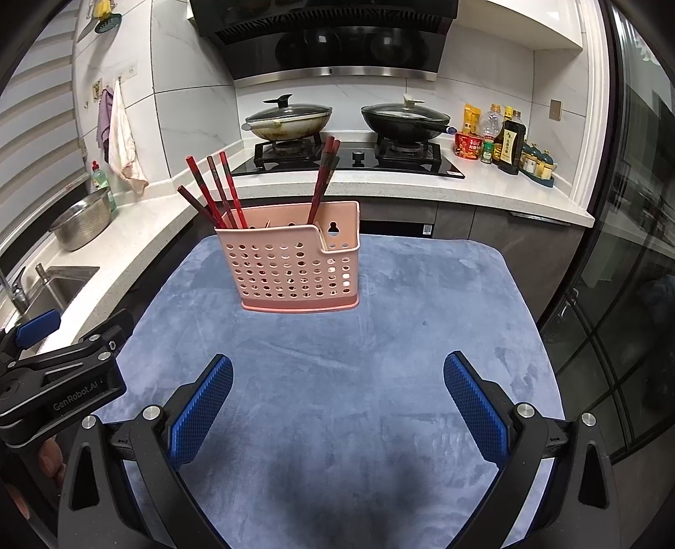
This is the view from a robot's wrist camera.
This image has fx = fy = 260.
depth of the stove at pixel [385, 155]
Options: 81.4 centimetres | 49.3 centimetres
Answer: 81.4 centimetres
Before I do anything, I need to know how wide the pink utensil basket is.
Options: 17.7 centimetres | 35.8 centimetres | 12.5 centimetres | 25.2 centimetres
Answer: 17.7 centimetres
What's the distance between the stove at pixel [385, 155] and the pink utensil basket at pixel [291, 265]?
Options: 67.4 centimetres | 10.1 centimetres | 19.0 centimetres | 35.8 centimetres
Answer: 67.4 centimetres
